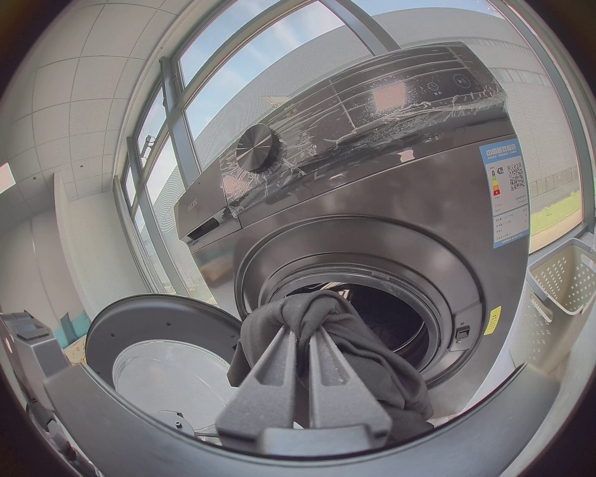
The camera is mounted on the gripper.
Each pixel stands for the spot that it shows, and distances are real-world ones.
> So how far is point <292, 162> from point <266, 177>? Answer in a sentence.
A straight line from point <292, 162> to point <266, 177> would be 3.8 centimeters long.
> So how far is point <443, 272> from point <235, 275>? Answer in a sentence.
The actual distance between point <443, 272> and point <235, 275> is close to 32.4 centimeters.
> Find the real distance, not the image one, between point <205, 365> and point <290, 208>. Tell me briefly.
Going straight from point <205, 365> to point <290, 208> covers 34.9 centimeters.
